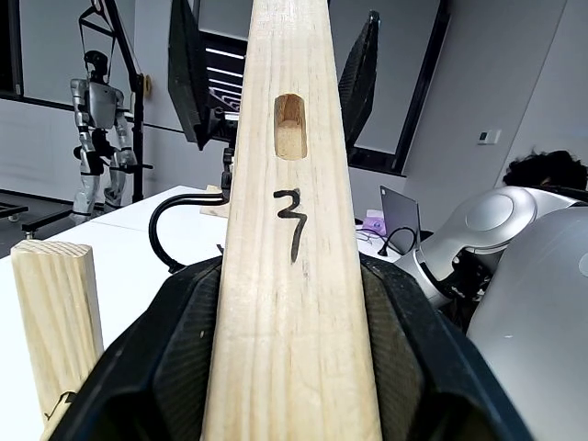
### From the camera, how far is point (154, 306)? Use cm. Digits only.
6.3

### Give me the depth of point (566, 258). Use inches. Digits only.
6.3

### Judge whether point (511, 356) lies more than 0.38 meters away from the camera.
no

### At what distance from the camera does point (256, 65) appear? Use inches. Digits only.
4.3

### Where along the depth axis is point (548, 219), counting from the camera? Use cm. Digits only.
19.2

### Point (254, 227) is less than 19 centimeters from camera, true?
yes

